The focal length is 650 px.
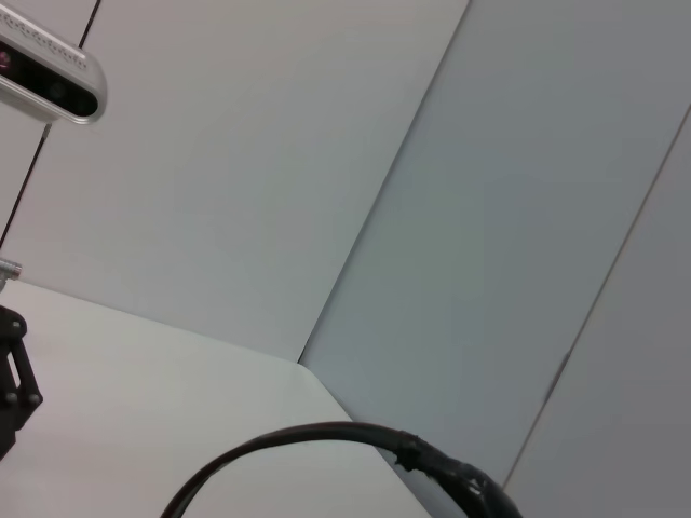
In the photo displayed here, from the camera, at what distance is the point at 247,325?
87.9 cm

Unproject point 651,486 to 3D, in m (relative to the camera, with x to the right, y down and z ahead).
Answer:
(0.224, 0.170, 0.495)

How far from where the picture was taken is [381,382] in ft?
2.57

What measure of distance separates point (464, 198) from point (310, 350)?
32.2cm

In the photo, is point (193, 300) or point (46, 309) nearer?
point (46, 309)

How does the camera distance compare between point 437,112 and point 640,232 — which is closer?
point 640,232

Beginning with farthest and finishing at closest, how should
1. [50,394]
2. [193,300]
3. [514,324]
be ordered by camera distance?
1. [193,300]
2. [514,324]
3. [50,394]

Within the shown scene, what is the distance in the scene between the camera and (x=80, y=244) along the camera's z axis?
0.76m

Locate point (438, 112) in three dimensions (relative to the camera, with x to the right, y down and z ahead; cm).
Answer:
(11.2, -19.3, 85.4)

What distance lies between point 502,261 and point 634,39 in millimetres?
249

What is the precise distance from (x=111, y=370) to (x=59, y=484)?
0.21 metres

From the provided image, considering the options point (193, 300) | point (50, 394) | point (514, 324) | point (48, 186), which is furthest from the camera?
point (193, 300)

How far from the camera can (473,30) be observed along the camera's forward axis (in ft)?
2.79

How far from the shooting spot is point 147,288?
0.81 meters

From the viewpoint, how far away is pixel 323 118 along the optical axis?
838 millimetres

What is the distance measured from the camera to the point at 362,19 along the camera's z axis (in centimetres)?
82.1

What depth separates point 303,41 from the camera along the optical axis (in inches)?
31.43

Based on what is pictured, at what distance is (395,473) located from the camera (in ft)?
2.31

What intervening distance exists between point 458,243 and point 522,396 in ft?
0.66

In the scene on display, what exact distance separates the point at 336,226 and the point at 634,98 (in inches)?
16.13

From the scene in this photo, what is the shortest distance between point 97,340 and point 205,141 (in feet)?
0.87

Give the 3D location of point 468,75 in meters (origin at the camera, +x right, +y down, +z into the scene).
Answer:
(0.146, -0.235, 0.830)

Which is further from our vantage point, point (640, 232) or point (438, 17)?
point (438, 17)
